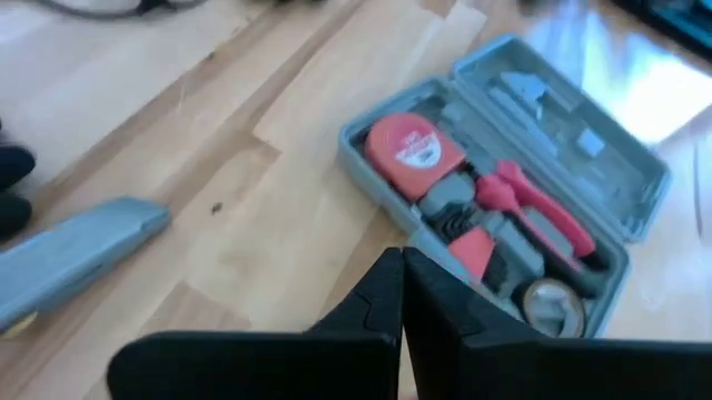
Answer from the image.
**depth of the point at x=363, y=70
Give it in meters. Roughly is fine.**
about 0.30m

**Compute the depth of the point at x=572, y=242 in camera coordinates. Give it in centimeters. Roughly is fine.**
about 26cm

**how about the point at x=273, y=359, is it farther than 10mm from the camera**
yes

